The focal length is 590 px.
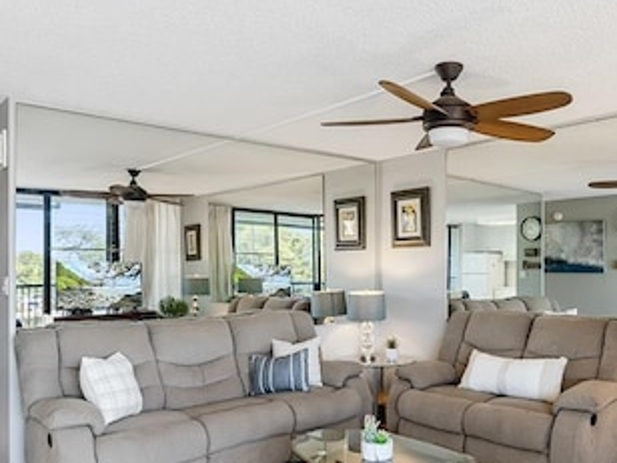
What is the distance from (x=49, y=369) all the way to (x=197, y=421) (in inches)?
37.4

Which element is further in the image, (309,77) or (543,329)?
(543,329)

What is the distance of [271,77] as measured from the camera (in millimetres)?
3382

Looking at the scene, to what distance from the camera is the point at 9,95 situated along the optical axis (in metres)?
3.91

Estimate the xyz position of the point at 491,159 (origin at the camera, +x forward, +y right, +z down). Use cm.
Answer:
(463, 148, -57)

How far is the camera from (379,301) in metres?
5.18

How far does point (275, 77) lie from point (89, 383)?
204 cm

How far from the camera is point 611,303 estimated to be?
12.5ft

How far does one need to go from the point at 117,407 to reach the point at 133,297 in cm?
114

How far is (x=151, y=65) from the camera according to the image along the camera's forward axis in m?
3.25

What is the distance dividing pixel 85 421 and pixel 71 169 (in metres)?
1.82

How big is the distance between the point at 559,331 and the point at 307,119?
2317 millimetres

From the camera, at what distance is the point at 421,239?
16.9ft

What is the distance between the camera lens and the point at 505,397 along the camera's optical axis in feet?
12.3

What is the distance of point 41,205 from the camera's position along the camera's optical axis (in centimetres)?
415

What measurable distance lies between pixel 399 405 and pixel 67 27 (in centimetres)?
297

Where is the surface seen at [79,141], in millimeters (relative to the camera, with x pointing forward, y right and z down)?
(4331, -1521, -592)

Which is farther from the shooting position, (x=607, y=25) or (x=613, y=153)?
(x=613, y=153)

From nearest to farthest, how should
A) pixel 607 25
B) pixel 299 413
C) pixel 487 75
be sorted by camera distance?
pixel 607 25
pixel 487 75
pixel 299 413

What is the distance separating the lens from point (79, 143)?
4.34 metres

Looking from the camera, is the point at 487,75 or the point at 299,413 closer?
the point at 487,75

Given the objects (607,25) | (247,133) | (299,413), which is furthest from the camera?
(247,133)

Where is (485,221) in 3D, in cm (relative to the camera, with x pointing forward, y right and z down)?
(472, 147, -8)
